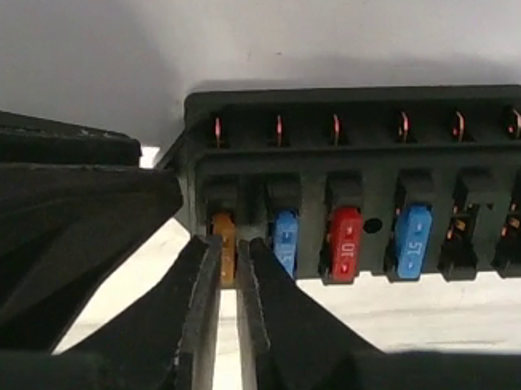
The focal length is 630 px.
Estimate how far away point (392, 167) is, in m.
0.15
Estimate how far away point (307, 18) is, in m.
0.16
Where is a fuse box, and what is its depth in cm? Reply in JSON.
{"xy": [403, 184], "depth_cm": 14.9}
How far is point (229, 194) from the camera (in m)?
0.15
